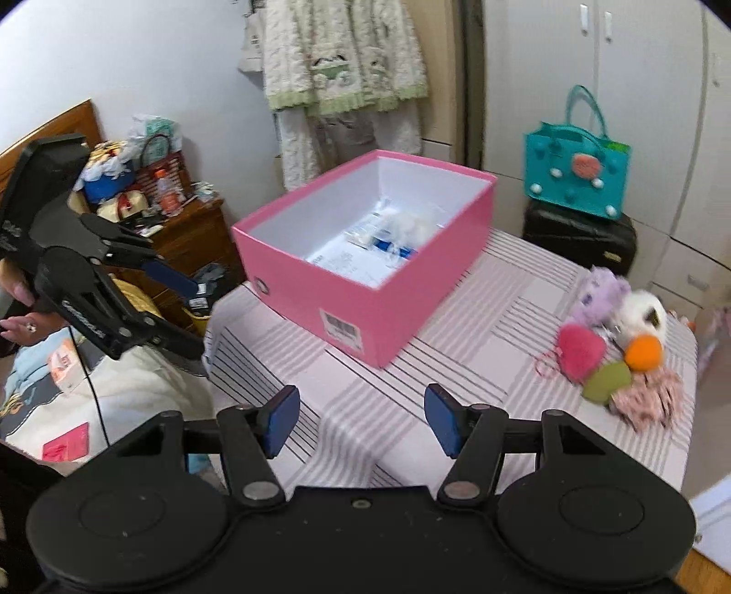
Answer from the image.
Question: Please tell me the depth of the point at (365, 47) as seen from the camera.
Answer: 84.2 centimetres

Question: Tell me how far into the scene the black suitcase at (580, 236) sits, measured from the camera.
Answer: 77.1 centimetres

Question: At what distance from the camera does the point at (85, 264) appear?
Answer: 17.2 centimetres

